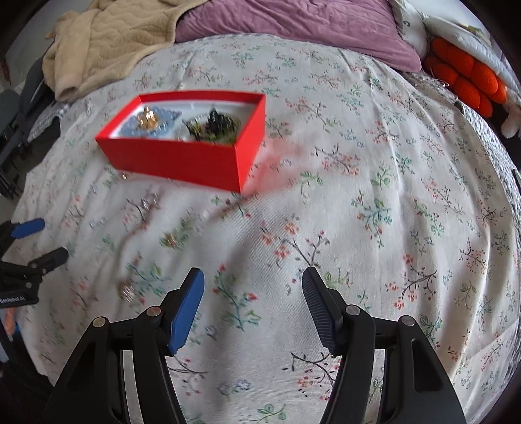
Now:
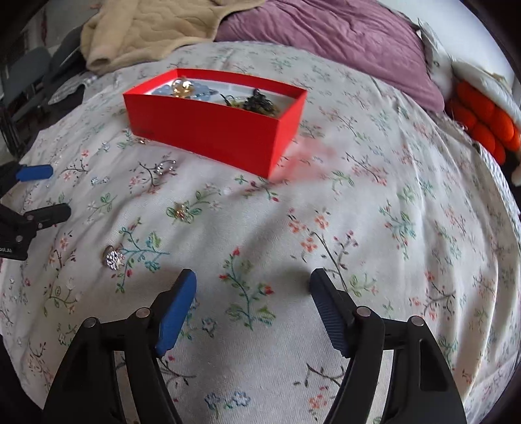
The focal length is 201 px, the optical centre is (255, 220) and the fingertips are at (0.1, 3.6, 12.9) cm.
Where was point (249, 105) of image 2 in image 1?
[210, 128]
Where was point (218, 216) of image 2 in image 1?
[203, 240]
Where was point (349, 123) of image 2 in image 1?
[317, 110]
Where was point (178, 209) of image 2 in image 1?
[169, 239]
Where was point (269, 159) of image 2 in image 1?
[237, 178]
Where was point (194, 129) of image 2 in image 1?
[165, 163]
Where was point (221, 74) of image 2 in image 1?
[182, 93]
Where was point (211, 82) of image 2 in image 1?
[173, 103]
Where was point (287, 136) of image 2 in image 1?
[252, 146]
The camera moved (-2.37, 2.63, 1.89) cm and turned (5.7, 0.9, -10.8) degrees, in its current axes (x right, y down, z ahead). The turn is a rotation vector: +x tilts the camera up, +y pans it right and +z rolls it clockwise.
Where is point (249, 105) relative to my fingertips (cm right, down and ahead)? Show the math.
Match in image 1: (210, 128)
Lens distortion: too large to triangulate
Depth ≈ 15.6 cm
Right of the camera ≈ -0.5 cm
Down from the camera ≈ -10.1 cm
From the fingertips = (right, down, depth) - fingertips = (-0.5, -10.1, 15.6) - (0.1, 3.6, 12.9) = (-0.6, -13.7, 2.7) cm
Is that point where the fingertips would close? no
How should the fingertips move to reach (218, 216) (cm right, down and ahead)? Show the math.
Match in image 1: (203, 240)
Lens distortion: small
With the camera's turn undone = (203, 240) rotated by (-5.7, -0.9, 10.8) degrees = (194, 250)
Disparity in y = 250 - 216 = 34 px
Pixels from centre = 250 - 220 = 30 px
Depth = (focal length * move down - pixels from centre * move ahead) / disparity = (201 * 2.63 - 30 * 1.89) / 34 = (528.63 - 56.7) / 34 = 471.93 / 34 = 13.9 cm
Right of the camera = (x - centre x) * depth / focal length = (218 - 255) * 13.9 / 201 = -2.6 cm
Down from the camera = (y - centre y) * depth / focal length = (216 - 220) * 13.9 / 201 = -0.3 cm
From the fingertips = (right, down, depth) - fingertips = (-2.6, -0.3, 13.9) - (0.1, 3.6, 12.9) = (-2.7, -3.9, 1.0) cm
Is that point where the fingertips would close? no
